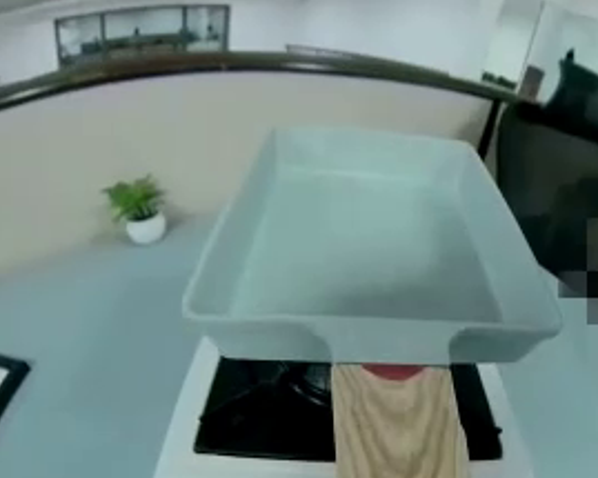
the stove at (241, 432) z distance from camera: 20 cm
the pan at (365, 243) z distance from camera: 18 cm
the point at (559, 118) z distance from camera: 72 cm
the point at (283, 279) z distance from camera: 17 cm
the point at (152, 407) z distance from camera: 30 cm
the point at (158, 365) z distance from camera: 35 cm
